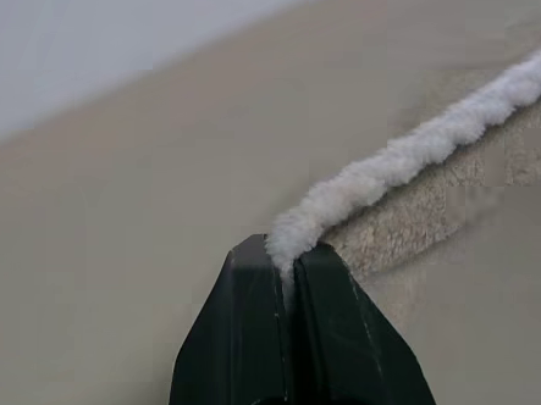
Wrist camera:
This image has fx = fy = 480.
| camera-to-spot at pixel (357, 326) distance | 6.9 centimeters |
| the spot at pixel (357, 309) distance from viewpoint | 7.2 centimeters |
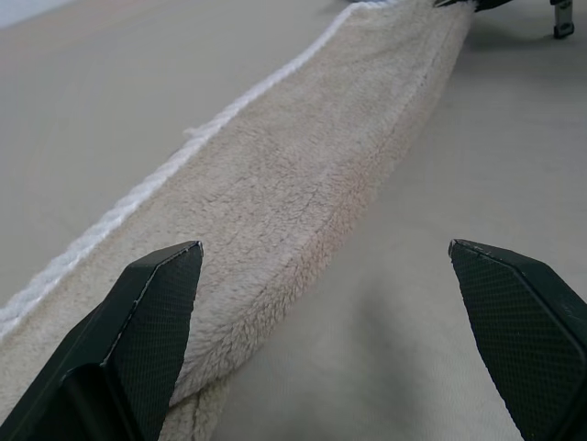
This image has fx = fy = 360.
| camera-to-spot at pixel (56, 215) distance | 20.2 centimeters |
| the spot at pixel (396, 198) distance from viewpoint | 17.3 centimeters |
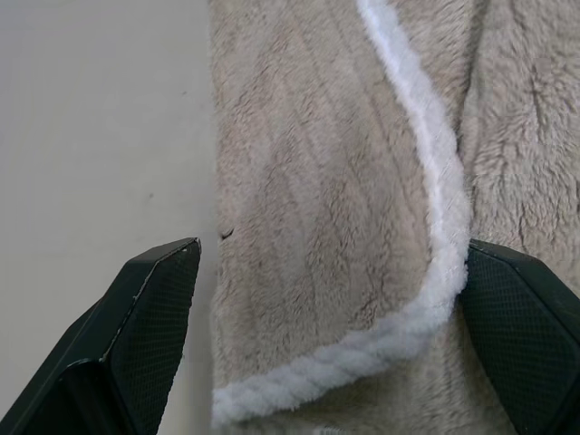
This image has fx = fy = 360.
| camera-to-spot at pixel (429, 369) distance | 8.1 centimeters |
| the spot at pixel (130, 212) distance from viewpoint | 17.5 centimeters |
